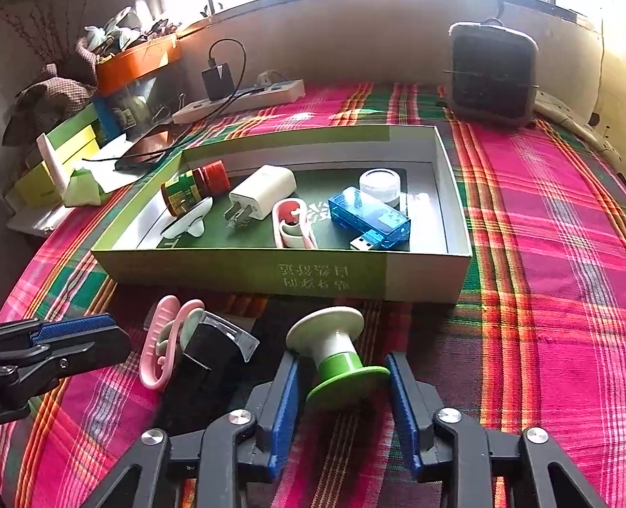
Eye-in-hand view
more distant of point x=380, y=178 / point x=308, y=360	point x=380, y=178
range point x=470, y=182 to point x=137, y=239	27.7 centimeters
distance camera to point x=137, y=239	22.1 centimeters
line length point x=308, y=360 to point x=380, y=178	13.2 centimeters
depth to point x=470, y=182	20.9 centimeters
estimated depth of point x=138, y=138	56.5 centimeters
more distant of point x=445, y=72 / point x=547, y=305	point x=445, y=72
